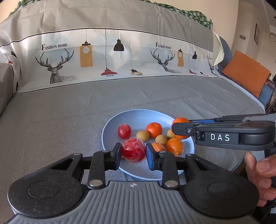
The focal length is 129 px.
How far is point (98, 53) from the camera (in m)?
0.552
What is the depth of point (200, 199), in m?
0.045
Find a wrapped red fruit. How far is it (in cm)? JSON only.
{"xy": [133, 151], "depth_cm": 13.6}
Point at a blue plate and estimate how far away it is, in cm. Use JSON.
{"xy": [138, 117], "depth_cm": 33.3}
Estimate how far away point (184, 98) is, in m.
0.490
